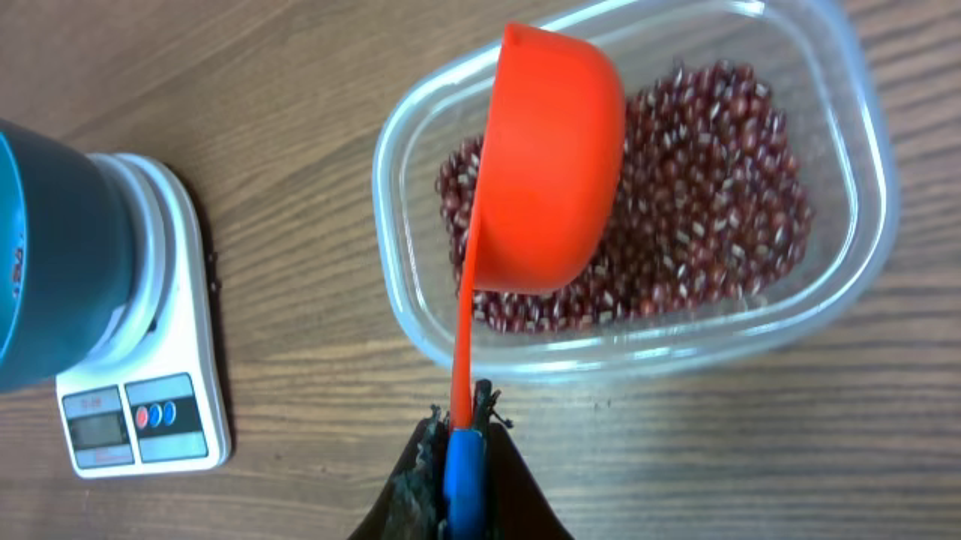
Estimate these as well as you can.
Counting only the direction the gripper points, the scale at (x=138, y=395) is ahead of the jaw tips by 7 in.
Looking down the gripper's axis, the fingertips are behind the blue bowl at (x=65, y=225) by 6 in.
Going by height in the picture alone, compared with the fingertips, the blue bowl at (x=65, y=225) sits higher.
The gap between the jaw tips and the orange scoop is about 2 in.
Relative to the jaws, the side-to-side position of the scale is 9 in left.
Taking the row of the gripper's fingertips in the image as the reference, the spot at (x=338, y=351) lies above it.
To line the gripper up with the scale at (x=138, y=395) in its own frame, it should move 9 in left and 6 in down.
